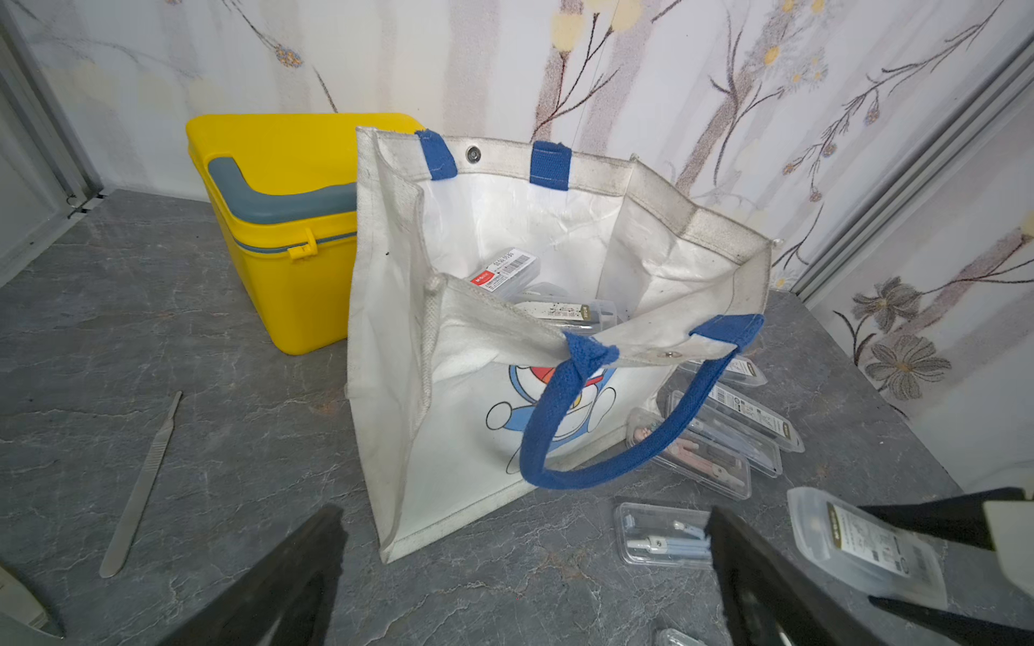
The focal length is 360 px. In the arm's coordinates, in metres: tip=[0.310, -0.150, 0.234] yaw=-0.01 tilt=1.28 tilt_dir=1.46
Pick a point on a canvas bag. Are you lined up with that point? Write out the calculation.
Canvas bag: at (459, 448)
Spot straight below the gripper: (428, 638)
Gap right in the picture ≈ -0.003 m
Gap up in the picture ≈ 0.090 m
Picture right, in the arm's axes = (cos(yaw), sin(yaw)) = (cos(-0.01), sin(-0.01)) = (1.000, -0.010)
Picture up, in the arm's axes = (-sin(yaw), cos(yaw)) = (0.010, 1.000)
Move = gap right × picture right + gap up × picture up = -0.003 × (1.000, -0.010) + 0.090 × (0.010, 1.000) = (-0.002, 0.090) m
Goal = tip + move = (0.310, -0.150) + (-0.002, 0.090) = (0.308, -0.060) m
Length of the move = √((-0.002)² + 0.090²) = 0.090 m
Lined up (within 0.02 m)? 0.090 ≥ 0.02, so no
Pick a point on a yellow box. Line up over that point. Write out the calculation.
Yellow box: at (279, 251)
Spot straight below the gripper: (428, 638)
Gap right in the picture ≈ -0.155 m
Gap up in the picture ≈ 0.186 m
Picture right, in the arm's axes = (cos(yaw), sin(yaw)) = (cos(-0.01), sin(-0.01)) = (1.000, -0.010)
Picture up, in the arm's axes = (-sin(yaw), cos(yaw)) = (0.010, 1.000)
Move = gap right × picture right + gap up × picture up = -0.155 × (1.000, -0.010) + 0.186 × (0.010, 1.000) = (-0.153, 0.188) m
Goal = tip + move = (0.310, -0.150) + (-0.153, 0.188) = (0.157, 0.038) m
Length of the move = √((-0.153)² + 0.188²) = 0.242 m
Already lined up (within 0.02 m)? 0.242 ≥ 0.02, so no
